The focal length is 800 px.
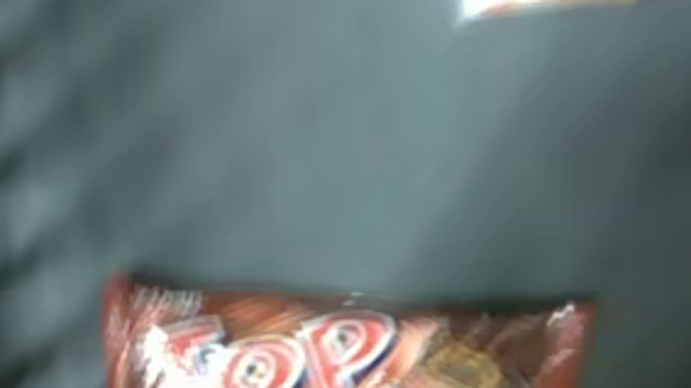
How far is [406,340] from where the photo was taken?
282 mm

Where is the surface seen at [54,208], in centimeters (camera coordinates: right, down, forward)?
(-10.7, 0.6, 29.7)

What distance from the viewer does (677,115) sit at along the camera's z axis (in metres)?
0.315

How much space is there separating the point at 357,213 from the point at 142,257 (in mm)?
82

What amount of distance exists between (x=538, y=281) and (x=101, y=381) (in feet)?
0.561

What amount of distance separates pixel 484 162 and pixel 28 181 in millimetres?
172

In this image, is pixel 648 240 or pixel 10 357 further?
pixel 648 240

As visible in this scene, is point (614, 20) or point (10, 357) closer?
point (10, 357)

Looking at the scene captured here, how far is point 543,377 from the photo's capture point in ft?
0.966

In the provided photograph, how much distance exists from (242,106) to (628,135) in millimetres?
151

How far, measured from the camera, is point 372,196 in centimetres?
30.6

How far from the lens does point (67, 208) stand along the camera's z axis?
0.975 feet

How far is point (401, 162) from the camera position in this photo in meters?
0.307

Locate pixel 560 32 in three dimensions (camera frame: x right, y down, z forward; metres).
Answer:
(0.084, -0.062, 0.313)

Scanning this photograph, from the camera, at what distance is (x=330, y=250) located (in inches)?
11.93

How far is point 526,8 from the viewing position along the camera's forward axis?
31.2 centimetres

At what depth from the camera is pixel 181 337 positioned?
0.293 metres

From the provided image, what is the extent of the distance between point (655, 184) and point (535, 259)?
2.26 inches

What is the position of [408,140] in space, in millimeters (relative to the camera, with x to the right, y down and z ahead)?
(25, -20, 308)

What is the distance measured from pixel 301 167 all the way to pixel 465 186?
0.063 meters
